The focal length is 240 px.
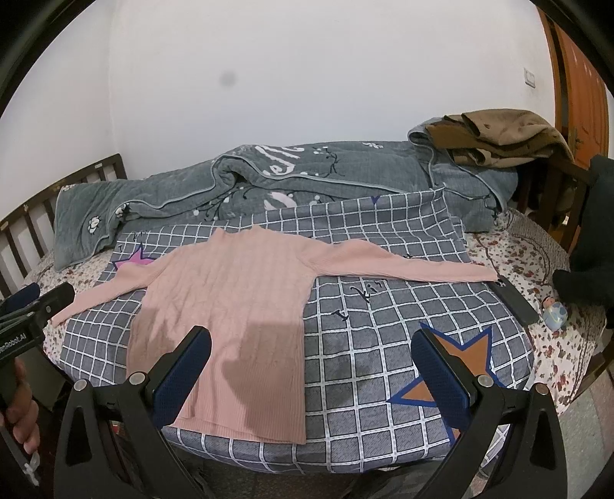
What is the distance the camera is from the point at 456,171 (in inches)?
21.49

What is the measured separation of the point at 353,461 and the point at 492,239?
2.142 feet

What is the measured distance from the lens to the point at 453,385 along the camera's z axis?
6.4 cm

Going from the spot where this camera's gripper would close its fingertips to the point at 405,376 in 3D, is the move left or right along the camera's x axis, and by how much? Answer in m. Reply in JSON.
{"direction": "right", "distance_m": 0.121}

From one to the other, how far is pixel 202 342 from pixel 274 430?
223mm

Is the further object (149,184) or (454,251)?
(149,184)

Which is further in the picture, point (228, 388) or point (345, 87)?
point (345, 87)

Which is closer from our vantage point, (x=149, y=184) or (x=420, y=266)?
(x=420, y=266)

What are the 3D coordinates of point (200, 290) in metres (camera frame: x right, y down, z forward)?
(-0.218, 0.055, 0.423)

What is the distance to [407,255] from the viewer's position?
1.647 feet

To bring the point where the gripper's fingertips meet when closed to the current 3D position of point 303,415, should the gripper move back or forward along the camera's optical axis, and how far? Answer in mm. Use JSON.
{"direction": "forward", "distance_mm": 119}

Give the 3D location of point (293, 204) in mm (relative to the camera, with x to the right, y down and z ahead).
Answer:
(-52, -162, 645)

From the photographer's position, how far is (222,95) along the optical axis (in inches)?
31.21

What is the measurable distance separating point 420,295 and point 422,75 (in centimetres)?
94.9

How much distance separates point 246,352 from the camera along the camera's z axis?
0.310 meters

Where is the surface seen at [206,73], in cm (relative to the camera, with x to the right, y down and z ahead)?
(-47.0, -84.4, 72.4)

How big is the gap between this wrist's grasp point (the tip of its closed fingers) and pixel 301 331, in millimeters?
217

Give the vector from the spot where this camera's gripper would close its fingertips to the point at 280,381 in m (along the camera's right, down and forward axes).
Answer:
(-0.042, 0.119, 0.151)

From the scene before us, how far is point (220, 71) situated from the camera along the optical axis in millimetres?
726

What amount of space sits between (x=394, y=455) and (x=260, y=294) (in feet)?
1.086

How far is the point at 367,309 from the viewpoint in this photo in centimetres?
36.4

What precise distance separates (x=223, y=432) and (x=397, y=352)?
25.8 cm

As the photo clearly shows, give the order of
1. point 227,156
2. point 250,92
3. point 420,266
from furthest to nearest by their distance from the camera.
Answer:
point 250,92
point 227,156
point 420,266

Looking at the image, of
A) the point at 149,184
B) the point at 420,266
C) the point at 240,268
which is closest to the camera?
the point at 420,266

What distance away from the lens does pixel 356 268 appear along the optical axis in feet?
1.471

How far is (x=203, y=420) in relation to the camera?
23.8cm

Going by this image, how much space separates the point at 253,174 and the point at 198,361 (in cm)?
64.6
